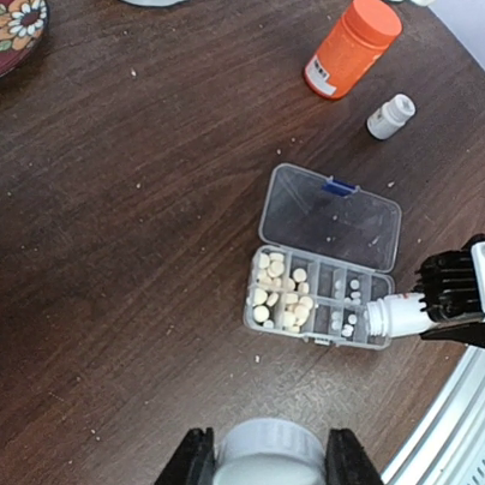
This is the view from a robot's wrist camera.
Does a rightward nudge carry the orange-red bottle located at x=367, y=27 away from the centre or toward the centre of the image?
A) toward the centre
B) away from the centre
B
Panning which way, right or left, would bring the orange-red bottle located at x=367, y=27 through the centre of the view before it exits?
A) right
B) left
A
